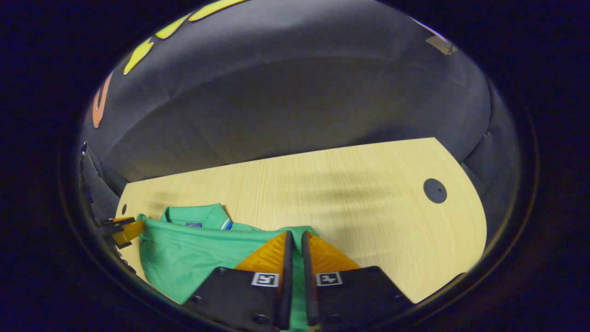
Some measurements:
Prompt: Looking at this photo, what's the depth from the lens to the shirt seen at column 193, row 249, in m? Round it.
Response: 0.15 m

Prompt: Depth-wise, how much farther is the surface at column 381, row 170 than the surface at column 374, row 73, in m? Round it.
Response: 0.07 m

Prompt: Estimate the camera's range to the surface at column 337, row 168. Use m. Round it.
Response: 0.24 m

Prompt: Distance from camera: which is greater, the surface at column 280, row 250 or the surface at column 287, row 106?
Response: the surface at column 287, row 106

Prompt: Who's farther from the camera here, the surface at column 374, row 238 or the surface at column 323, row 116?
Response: the surface at column 323, row 116

